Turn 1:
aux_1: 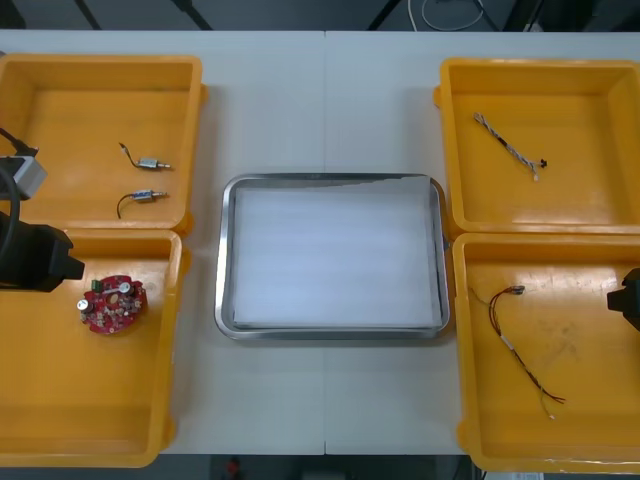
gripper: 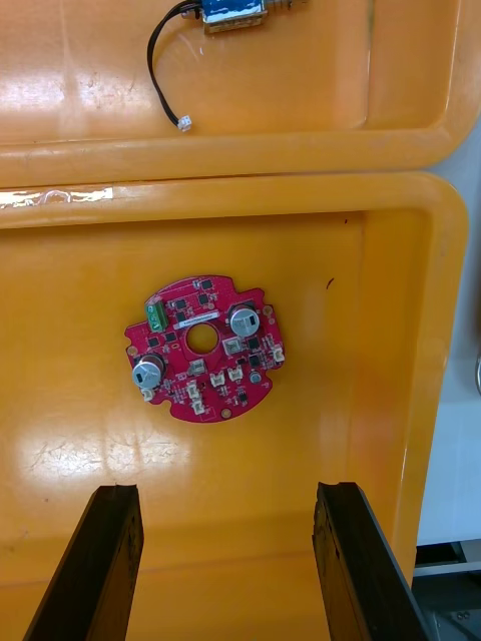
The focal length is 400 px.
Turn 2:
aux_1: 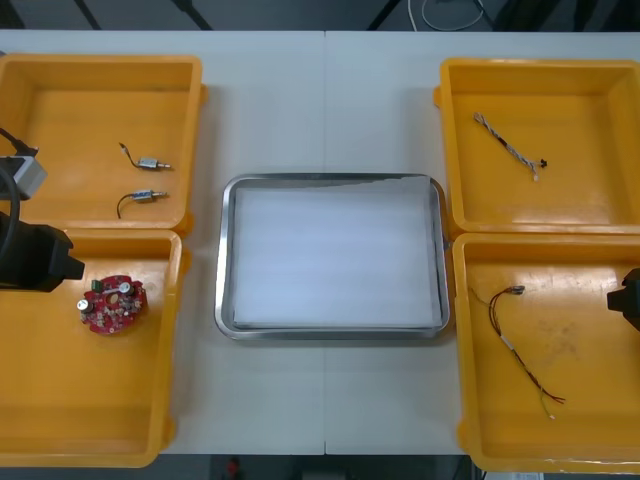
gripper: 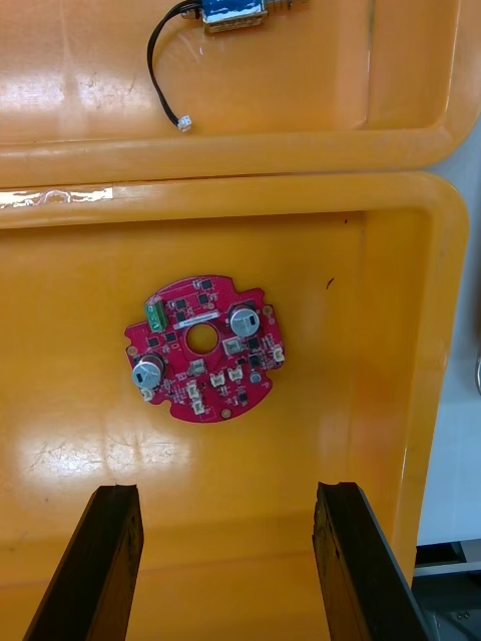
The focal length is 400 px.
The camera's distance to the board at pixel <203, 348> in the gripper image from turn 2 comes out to 24.0 centimeters.
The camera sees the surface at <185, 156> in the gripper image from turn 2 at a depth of 15.0 centimeters.
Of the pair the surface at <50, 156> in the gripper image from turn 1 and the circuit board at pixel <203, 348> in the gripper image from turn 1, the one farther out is the circuit board at pixel <203, 348> in the gripper image from turn 1.
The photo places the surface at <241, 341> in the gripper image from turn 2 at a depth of 23.6 centimeters.
